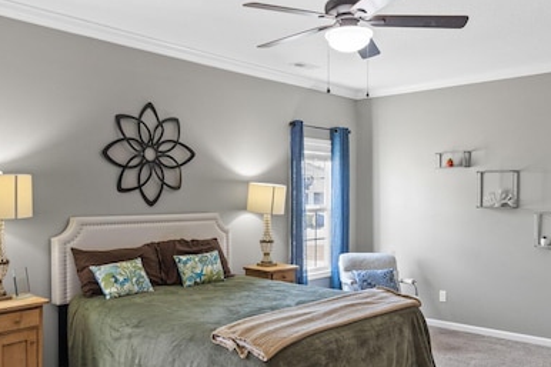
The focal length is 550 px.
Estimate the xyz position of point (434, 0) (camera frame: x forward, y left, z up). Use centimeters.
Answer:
(364, -105, 121)

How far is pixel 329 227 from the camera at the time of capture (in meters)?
6.53

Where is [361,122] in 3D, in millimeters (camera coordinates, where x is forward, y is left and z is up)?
(6839, -1079, 764)

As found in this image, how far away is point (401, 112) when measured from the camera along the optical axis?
6.45 metres

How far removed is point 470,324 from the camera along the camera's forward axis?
5807 millimetres

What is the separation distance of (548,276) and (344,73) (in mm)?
2868

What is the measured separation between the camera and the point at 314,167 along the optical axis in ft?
21.2

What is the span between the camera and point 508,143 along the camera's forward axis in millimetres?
5575

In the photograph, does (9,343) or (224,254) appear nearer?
(9,343)

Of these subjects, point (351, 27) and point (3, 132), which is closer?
point (351, 27)

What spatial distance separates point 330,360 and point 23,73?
9.33 ft

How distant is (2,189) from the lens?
3297 mm

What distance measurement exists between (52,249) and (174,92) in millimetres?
1710

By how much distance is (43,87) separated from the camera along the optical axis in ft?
13.0

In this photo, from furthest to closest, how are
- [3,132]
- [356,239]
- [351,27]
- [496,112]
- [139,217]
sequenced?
[356,239] > [496,112] > [139,217] > [3,132] > [351,27]

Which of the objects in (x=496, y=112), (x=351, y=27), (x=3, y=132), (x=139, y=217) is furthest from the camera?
(x=496, y=112)

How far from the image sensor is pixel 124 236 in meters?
4.35

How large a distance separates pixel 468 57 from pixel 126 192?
131 inches

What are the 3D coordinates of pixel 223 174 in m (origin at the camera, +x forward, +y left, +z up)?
(5.25, 0.50, 0.08)

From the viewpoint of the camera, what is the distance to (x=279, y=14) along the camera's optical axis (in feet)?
13.0

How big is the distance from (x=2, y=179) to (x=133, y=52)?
167 centimetres

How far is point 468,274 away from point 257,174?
2505mm

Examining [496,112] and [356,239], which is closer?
[496,112]
